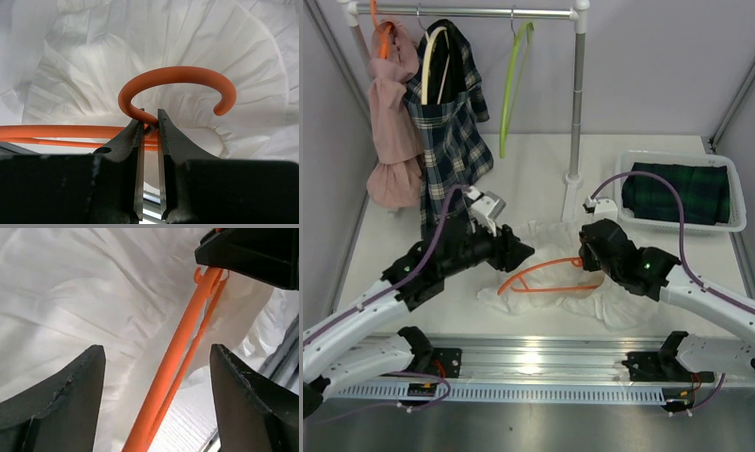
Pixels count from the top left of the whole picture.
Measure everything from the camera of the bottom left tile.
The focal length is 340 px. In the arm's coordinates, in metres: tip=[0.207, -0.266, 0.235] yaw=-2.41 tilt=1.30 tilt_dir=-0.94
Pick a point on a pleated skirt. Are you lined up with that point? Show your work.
Pleated skirt: pixel (71, 284)
Going straight down, the gripper lands at: (80, 412)
Gap right in the image ≈ -0.022 m
Gap up in the image ≈ 0.141 m
Image right, in the arm's axes = (cos(yaw), sin(yaw)) = (cos(-2.41), sin(-2.41)) = (-0.744, -0.668)
Image up, in the arm's axes = (-sin(yaw), cos(yaw)) = (0.668, -0.744)
Move = gap right × image right + gap up × image up = -0.022 × (-0.744, -0.668) + 0.141 × (0.668, -0.744) = (0.111, -0.090) m
New position = tip + move = (0.207, -0.266) + (0.111, -0.090) = (0.318, -0.356) m
Distance to move = √(0.111² + (-0.090)²) = 0.143 m
Lined up (within 0.02 m)? 0.143 ≥ 0.02, so no
